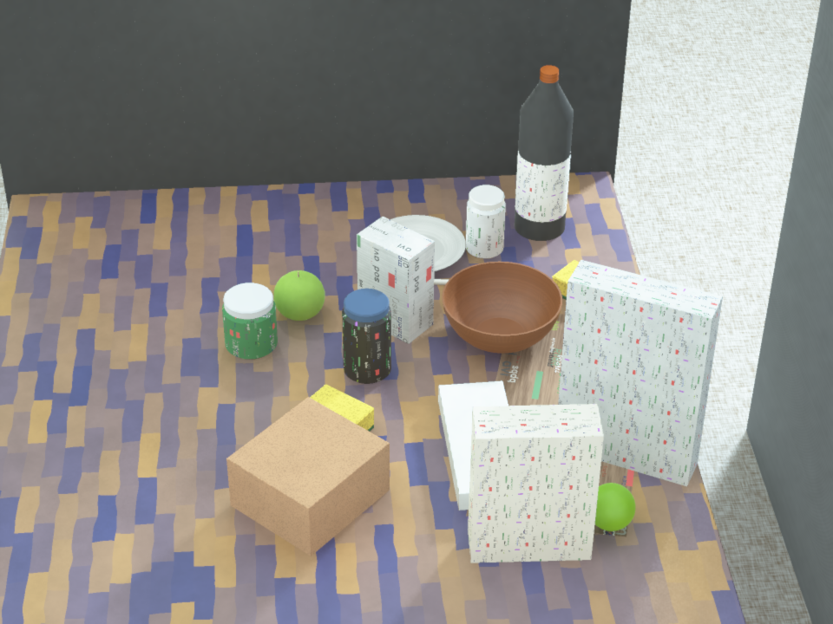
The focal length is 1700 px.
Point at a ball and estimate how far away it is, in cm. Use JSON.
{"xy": [614, 507], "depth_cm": 233.5}
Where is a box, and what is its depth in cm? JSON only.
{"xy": [309, 475], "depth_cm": 232.9}
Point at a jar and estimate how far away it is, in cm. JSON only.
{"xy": [249, 321], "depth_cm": 261.2}
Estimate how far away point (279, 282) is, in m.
2.714
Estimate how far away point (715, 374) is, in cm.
368.3
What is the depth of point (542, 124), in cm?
277.0
